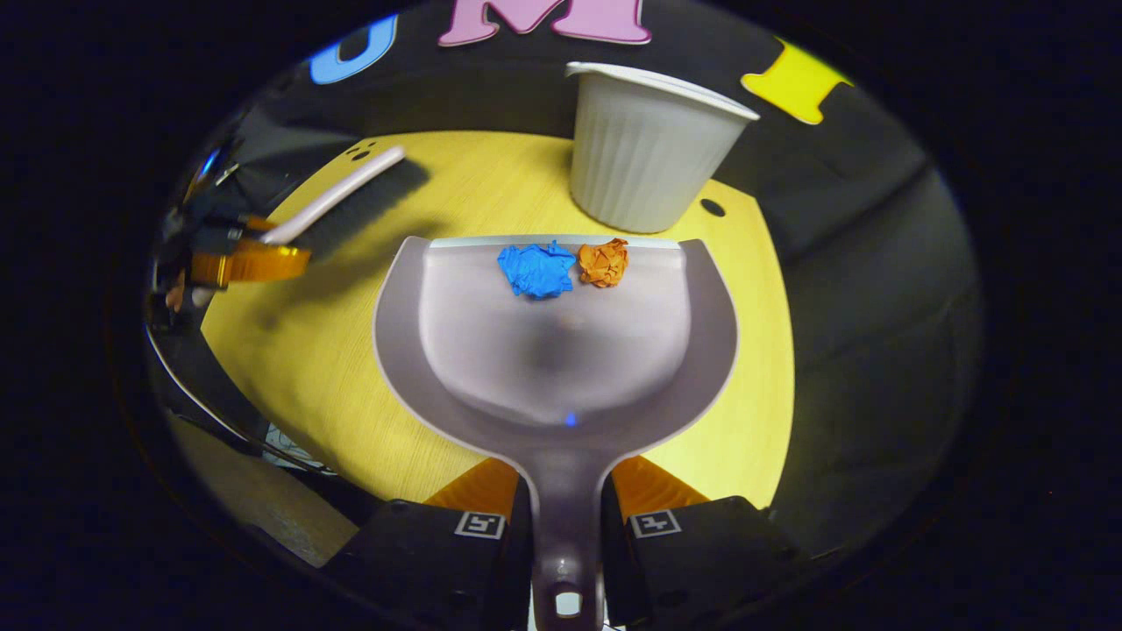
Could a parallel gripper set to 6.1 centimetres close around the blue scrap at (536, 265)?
yes
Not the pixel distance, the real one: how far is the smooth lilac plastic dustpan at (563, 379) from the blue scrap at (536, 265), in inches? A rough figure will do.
around 3 inches
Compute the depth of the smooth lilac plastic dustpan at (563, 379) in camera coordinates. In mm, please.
around 167 millimetres
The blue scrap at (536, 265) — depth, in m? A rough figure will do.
around 0.17 metres
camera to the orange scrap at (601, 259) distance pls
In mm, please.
around 173 millimetres
